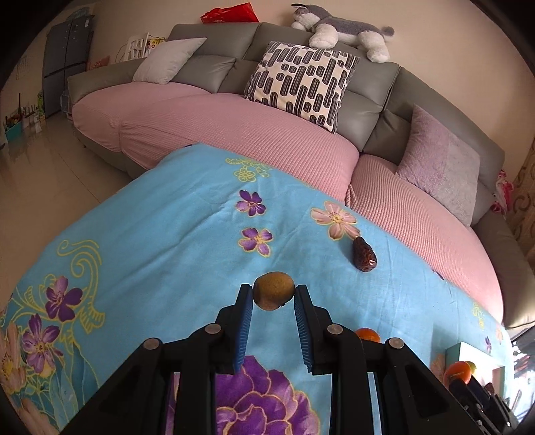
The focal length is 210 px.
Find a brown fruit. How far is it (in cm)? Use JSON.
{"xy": [274, 289], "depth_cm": 11.6}
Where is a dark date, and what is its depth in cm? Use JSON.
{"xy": [364, 260], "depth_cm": 24.9}
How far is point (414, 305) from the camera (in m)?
0.245
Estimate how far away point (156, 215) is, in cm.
22.1
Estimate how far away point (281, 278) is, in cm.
11.9
